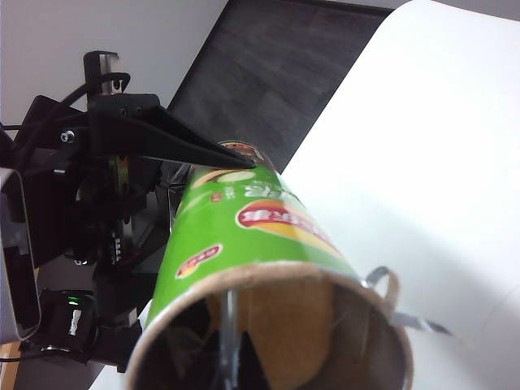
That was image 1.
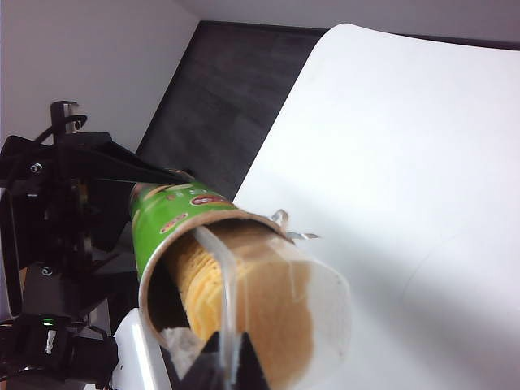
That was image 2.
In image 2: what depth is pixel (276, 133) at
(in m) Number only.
0.60
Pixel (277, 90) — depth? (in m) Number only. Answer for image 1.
2.19
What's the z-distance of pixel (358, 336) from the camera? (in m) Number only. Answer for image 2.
0.36
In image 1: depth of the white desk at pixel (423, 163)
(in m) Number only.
0.40
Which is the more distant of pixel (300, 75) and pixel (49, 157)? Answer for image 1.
pixel (300, 75)
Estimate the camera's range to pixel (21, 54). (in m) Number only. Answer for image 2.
2.47
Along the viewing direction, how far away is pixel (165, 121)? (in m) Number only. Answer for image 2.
3.30
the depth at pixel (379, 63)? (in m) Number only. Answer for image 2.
0.48
